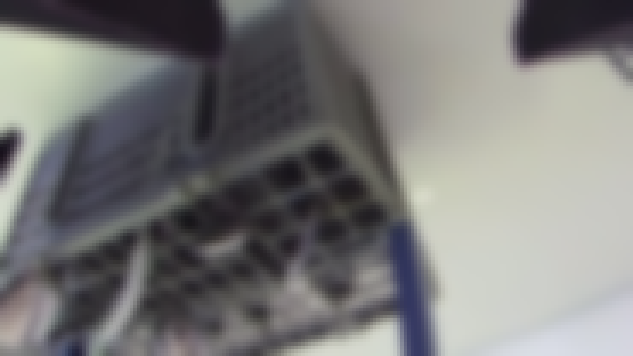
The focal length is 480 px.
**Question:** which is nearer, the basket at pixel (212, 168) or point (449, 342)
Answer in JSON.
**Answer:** {"value": "basket at pixel (212, 168)"}

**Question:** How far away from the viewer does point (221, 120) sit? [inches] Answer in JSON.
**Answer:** {"value_in": 8}

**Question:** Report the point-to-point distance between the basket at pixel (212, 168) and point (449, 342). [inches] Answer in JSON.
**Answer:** {"value_in": 21}

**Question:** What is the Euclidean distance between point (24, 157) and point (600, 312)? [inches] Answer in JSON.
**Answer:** {"value_in": 28}

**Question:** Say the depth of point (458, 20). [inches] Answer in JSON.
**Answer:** {"value_in": 10}

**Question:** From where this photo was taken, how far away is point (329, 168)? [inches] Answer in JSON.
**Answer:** {"value_in": 7}

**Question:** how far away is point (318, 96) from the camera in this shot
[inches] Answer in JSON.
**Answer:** {"value_in": 7}

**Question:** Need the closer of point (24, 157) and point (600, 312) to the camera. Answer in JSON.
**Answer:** {"value": "point (24, 157)"}

